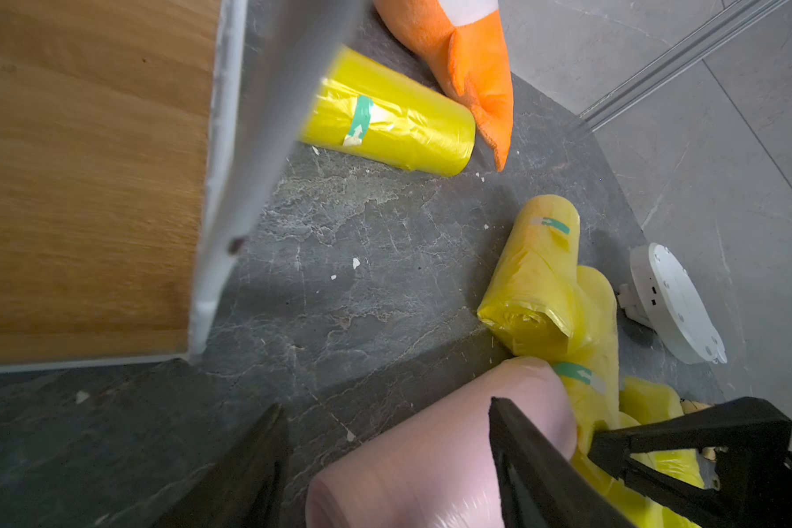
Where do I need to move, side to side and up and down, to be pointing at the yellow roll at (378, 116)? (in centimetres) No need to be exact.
1 to the left, then 8 up
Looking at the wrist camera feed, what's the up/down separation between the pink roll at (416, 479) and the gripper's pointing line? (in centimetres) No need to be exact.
2 down
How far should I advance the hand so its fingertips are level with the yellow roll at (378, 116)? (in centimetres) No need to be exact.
12
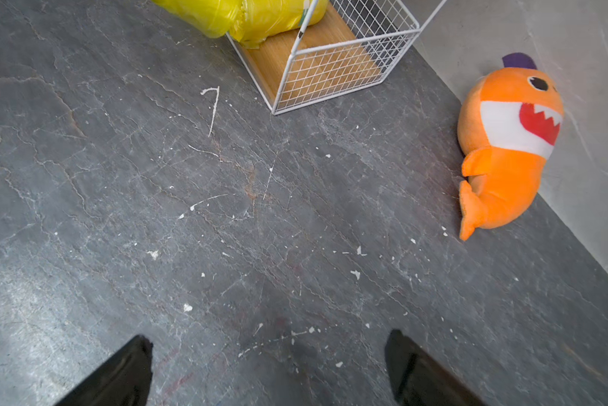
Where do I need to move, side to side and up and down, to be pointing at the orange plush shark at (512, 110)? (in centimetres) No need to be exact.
28 to the right, then 5 up
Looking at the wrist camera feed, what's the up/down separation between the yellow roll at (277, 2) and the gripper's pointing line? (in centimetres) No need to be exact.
15 up
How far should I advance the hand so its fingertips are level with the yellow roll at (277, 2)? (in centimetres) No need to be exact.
30
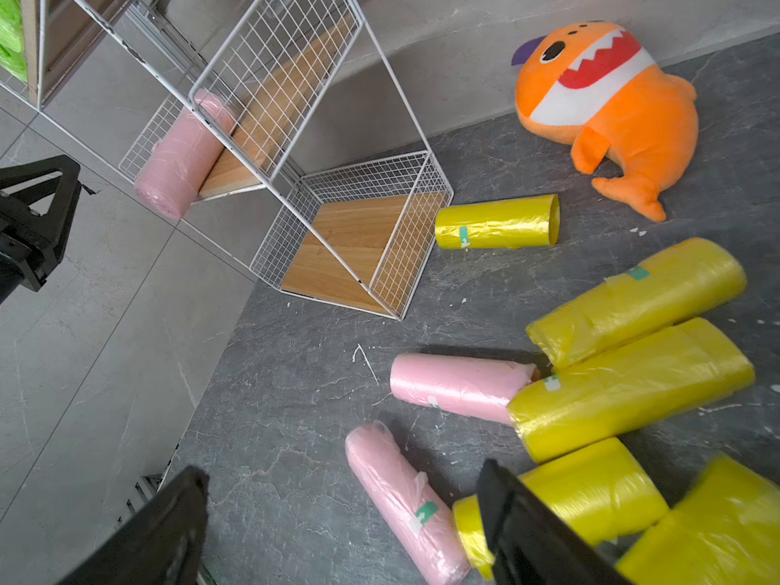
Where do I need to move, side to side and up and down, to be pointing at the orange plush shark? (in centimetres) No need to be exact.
24 to the right, then 10 up
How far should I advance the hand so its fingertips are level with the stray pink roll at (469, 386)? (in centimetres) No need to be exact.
17
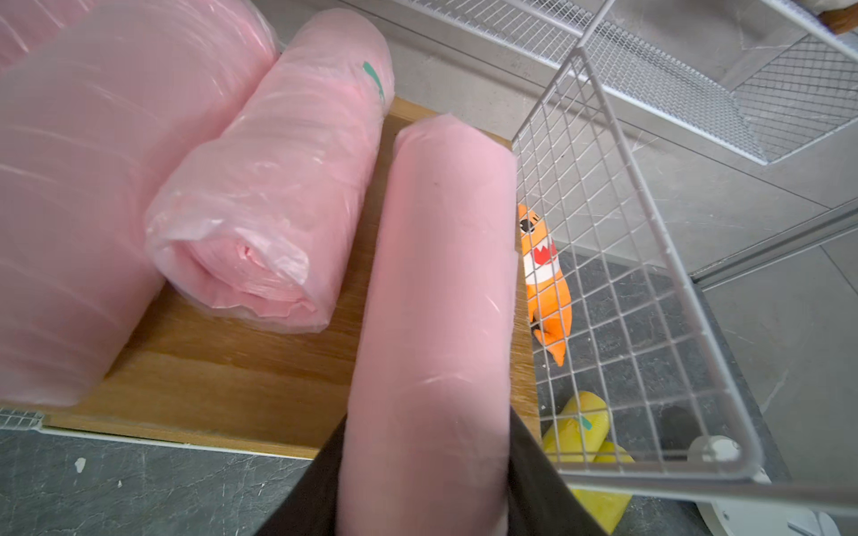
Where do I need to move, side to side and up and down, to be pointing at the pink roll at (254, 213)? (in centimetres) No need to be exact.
4 to the left, then 6 up
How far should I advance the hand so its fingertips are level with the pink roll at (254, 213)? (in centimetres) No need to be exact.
1
